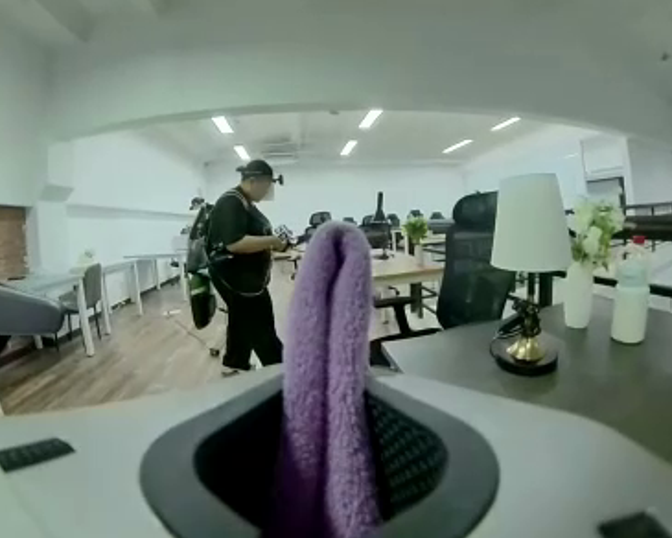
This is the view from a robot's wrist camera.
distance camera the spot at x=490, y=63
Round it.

about 225 cm

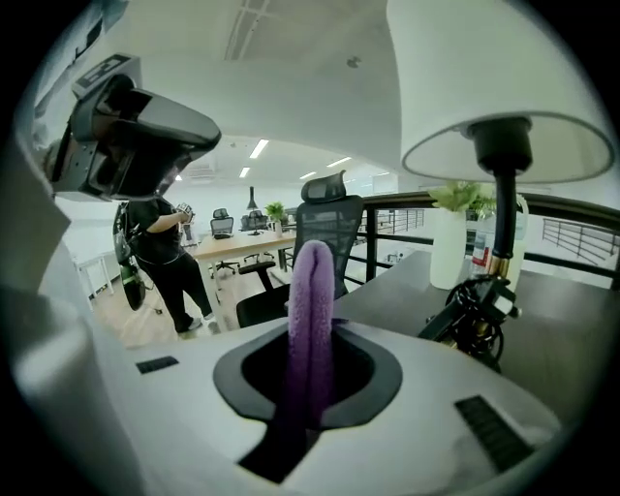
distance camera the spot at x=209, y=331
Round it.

about 109 cm

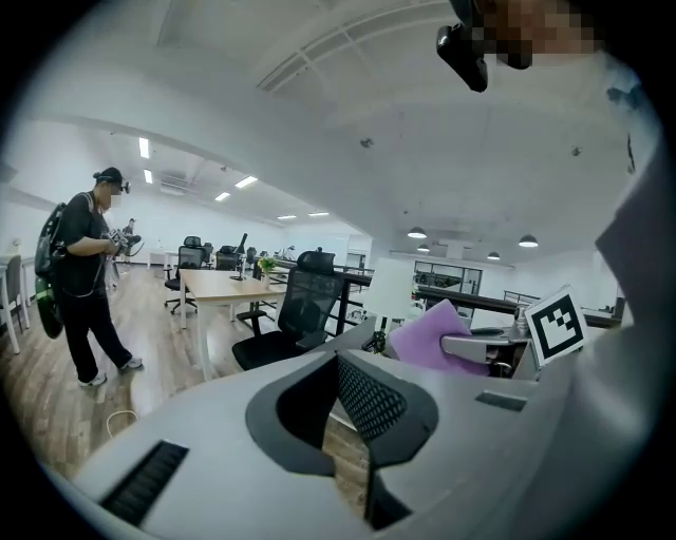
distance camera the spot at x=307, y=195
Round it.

about 266 cm

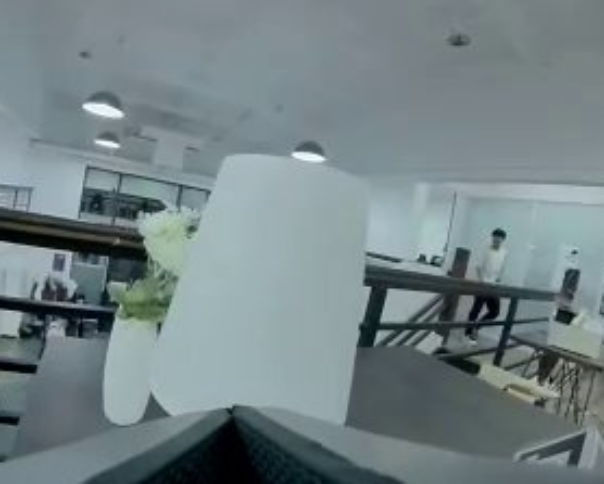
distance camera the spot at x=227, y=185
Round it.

about 21 cm

